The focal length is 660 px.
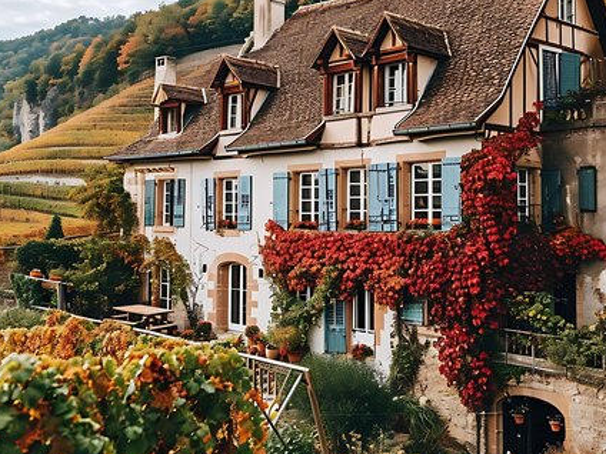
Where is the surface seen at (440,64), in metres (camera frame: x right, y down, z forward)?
(3.04, -3.58, 14.35)

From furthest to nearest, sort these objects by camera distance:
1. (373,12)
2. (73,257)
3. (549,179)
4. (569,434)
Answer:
(73,257), (373,12), (549,179), (569,434)

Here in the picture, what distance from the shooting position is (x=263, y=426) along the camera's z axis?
5219 mm

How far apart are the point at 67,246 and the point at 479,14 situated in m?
14.8

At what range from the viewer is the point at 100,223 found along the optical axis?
2180 centimetres

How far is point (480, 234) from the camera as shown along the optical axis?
12.3 meters

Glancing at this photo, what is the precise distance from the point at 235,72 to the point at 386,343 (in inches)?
315

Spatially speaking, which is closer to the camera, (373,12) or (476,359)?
(476,359)

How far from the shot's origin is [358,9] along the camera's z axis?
1847 centimetres

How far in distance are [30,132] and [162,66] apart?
55.9 meters

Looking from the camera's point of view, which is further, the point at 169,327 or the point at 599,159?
the point at 169,327

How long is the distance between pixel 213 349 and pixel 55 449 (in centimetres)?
209

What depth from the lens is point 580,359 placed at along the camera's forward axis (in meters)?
11.3

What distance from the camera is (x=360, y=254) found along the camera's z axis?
1417 cm

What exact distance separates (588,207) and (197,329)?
33.8ft

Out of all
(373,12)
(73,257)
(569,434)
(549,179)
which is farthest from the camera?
(73,257)

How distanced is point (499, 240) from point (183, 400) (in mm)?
9075

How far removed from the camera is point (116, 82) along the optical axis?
66.5 metres

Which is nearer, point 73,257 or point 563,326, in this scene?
point 563,326

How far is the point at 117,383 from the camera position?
4.06 m

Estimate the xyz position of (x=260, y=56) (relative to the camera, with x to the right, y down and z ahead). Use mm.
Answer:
(-1264, -5162, 20031)

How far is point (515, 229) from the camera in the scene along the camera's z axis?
12.3 meters

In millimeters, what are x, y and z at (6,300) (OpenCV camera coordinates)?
(-9032, 2236, 21055)
